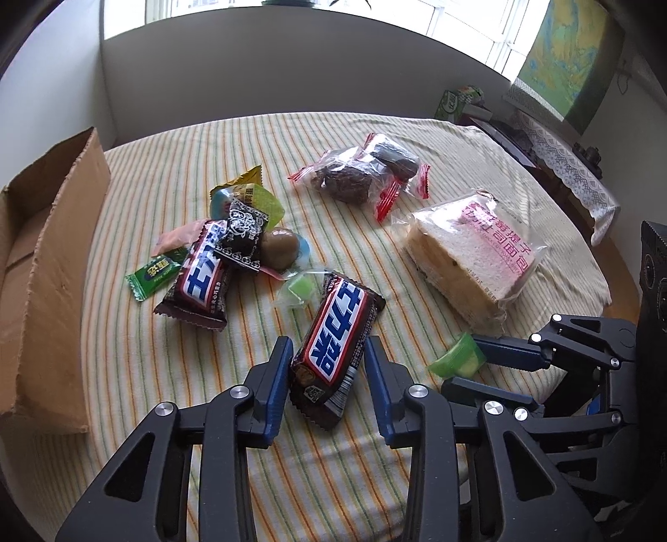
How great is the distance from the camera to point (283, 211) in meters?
0.17

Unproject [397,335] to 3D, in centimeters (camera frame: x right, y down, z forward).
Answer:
(4.0, 3.4, 14.4)

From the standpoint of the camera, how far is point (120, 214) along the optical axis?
0.525ft

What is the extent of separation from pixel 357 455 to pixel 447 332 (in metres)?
0.09

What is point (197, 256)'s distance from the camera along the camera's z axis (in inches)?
5.10

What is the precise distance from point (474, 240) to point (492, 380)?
0.10 metres

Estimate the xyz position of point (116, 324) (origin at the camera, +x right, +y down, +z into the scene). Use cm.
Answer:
(-12.9, 2.9, 11.4)

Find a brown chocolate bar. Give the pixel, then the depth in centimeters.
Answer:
[338,334], 11.7 centimeters

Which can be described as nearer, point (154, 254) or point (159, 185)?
point (154, 254)

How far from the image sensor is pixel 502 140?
0.68 meters

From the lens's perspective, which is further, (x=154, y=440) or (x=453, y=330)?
(x=453, y=330)

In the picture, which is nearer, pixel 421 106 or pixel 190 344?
pixel 190 344

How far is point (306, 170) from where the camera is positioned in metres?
0.20

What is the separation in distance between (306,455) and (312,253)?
0.12 m

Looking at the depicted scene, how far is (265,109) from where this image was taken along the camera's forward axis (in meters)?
0.61

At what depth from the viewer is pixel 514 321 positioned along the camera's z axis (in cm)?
16.4

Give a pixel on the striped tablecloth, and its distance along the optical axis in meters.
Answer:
(292, 480), 0.093 meters

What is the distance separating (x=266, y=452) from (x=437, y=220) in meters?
0.17

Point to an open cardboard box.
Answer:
(50, 250)

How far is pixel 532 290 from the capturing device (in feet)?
0.61
